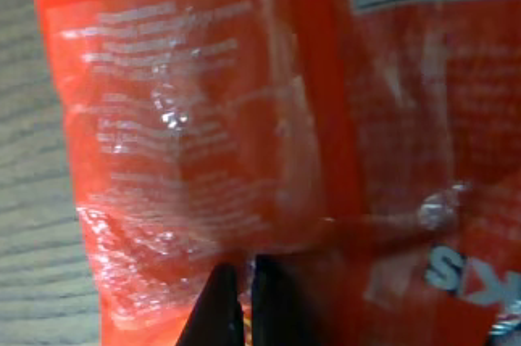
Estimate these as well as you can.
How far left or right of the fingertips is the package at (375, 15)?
right 2.3 centimetres

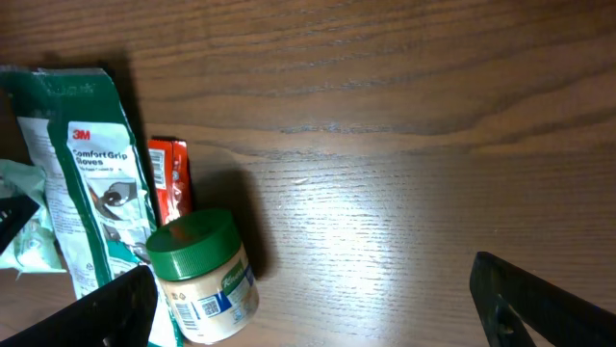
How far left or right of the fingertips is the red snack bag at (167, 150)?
left 11.2 centimetres

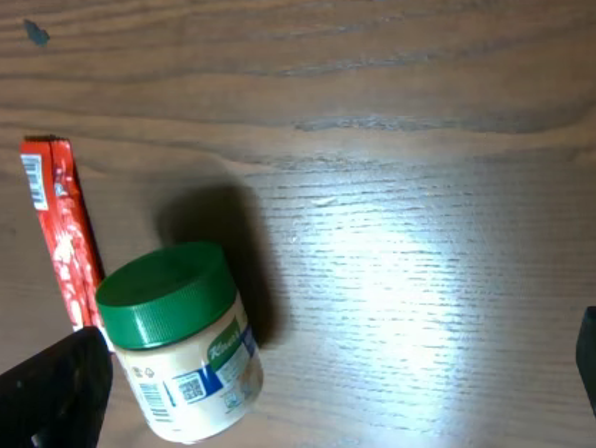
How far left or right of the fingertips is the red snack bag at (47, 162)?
left 16.6 centimetres

